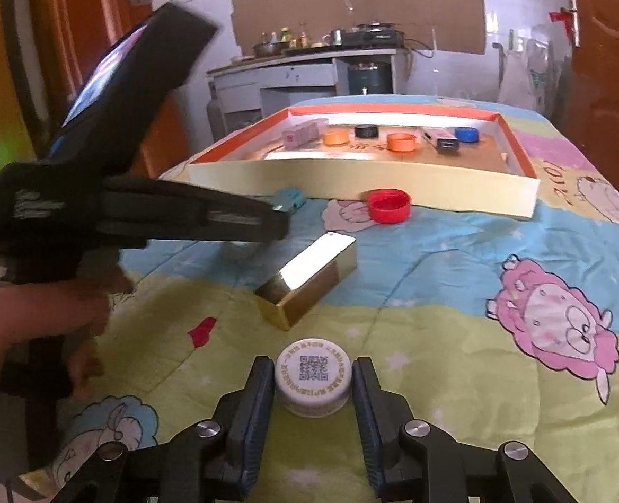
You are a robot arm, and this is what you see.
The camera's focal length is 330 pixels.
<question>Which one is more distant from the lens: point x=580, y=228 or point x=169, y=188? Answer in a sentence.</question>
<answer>It's point x=580, y=228.</answer>
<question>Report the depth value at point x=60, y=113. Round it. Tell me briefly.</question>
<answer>Somewhere near 28 cm.</answer>
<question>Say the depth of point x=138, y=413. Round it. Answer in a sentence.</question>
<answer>It's roughly 12 cm from the lens.</answer>
